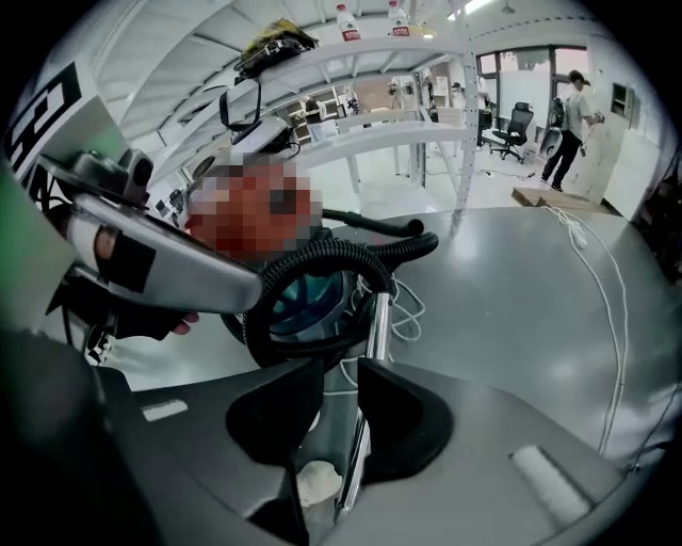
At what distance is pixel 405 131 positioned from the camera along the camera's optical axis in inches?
18.28

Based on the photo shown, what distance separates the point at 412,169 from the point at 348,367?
4.673ft

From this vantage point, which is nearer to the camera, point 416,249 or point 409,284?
point 416,249

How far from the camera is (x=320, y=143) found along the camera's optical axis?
724 millimetres

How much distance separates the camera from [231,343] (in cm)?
52.8

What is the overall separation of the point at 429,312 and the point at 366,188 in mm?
1186

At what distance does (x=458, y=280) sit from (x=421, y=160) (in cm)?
106.9

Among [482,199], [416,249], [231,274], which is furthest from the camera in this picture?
[482,199]

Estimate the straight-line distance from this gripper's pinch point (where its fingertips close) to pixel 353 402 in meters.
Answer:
0.345

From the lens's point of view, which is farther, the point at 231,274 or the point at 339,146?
the point at 339,146

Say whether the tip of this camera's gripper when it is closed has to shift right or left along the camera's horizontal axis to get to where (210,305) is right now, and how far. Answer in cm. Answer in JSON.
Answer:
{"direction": "left", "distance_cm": 5.0}

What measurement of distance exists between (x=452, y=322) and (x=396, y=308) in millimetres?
164

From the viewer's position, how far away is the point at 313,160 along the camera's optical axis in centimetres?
56.4

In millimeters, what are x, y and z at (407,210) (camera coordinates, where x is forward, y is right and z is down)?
(910, 402, -405)

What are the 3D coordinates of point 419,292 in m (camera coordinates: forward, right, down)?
(0.473, 0.241, 0.051)

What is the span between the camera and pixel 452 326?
38.3 centimetres

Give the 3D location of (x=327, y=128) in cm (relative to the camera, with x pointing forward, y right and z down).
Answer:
(338.1, -38.7, -394.0)

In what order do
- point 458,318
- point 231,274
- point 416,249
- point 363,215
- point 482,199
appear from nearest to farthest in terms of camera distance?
point 231,274, point 416,249, point 458,318, point 363,215, point 482,199

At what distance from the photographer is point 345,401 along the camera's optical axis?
34.0cm

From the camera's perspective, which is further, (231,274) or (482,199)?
(482,199)

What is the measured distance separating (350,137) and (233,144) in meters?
0.550

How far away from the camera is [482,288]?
415mm

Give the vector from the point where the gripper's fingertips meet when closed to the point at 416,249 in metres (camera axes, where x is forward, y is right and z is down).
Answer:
(0.144, 0.129, -0.099)

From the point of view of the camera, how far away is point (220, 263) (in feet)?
0.189

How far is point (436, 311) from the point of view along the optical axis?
0.422m

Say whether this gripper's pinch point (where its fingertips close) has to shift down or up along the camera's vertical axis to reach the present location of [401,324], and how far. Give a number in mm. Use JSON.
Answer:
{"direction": "down", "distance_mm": 82}

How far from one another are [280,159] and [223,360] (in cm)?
88.0
